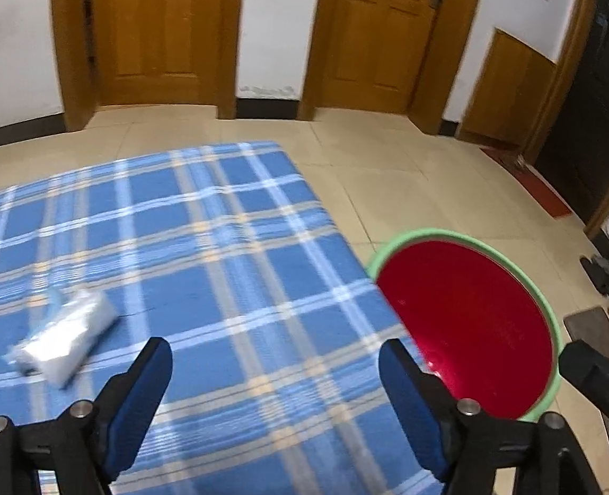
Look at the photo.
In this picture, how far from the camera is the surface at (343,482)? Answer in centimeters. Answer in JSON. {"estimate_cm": 15.3}
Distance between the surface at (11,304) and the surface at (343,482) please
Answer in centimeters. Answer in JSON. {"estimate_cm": 28.0}
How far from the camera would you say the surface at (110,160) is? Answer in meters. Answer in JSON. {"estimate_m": 1.259}
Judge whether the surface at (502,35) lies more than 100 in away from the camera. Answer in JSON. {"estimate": false}
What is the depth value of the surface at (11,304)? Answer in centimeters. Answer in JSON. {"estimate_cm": 18.3}
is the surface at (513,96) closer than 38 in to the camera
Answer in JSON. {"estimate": false}
